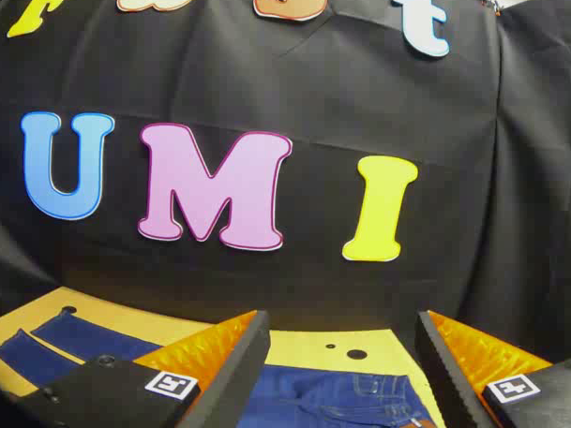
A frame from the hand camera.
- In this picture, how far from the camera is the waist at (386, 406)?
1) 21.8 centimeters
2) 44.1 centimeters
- 2)
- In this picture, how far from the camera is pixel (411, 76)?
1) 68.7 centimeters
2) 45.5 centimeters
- 1)
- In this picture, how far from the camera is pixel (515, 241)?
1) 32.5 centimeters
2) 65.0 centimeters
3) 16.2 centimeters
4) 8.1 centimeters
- 2)
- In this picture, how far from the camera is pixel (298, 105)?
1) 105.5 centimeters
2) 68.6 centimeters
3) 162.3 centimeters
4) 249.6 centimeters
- 2)
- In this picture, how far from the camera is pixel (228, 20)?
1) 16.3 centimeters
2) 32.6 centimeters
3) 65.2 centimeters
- 3)
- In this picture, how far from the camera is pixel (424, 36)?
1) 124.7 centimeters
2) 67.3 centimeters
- 2)
